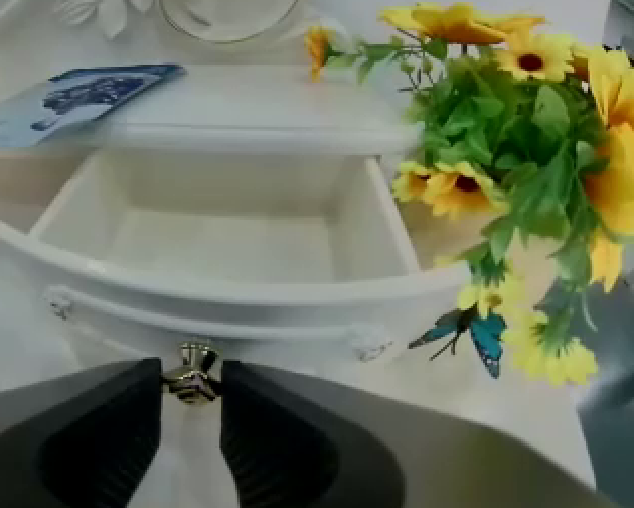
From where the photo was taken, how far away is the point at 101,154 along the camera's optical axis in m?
0.124

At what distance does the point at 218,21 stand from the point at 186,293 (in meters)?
0.207

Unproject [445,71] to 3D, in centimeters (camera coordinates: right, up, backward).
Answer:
(7.3, 8.9, -14.8)

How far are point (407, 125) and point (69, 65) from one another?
267mm

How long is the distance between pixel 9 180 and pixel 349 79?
31.0cm

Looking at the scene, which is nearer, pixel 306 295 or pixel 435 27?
pixel 306 295

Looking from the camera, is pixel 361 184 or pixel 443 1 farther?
pixel 443 1

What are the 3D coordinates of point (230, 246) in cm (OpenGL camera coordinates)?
(-5.0, 0.4, -17.4)

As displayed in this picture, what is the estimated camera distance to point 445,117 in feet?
0.493

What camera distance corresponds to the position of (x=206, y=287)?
0.305 ft

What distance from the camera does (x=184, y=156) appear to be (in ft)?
0.447

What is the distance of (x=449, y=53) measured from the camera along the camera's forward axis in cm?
15.0

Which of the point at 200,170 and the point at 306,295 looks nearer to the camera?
the point at 306,295

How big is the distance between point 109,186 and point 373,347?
0.152 metres

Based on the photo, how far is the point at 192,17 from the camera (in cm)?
17.2

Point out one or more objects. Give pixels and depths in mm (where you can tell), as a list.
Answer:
- brass knob (192, 371): 102 mm
- sunflowers (536, 142)

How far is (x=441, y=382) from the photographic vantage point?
0.549 feet

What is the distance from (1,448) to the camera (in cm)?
3.3
